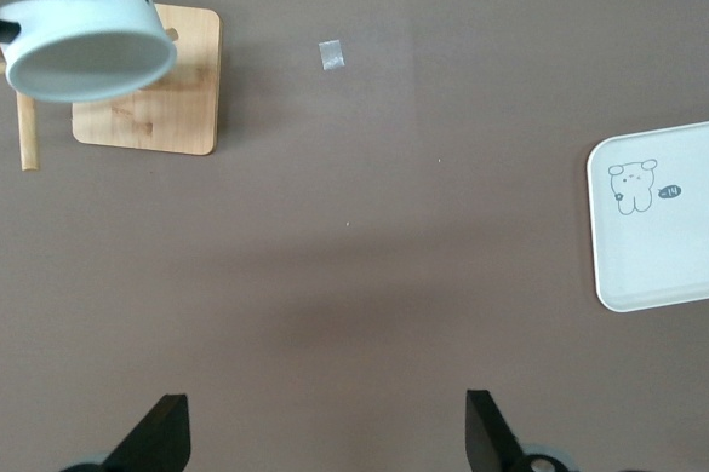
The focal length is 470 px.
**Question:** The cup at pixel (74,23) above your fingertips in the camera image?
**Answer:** yes

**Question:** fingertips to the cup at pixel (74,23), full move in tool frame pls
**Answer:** 13.6 cm left / 15.9 cm up / 8.9 cm forward

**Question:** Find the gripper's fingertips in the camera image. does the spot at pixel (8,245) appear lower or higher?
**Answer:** higher

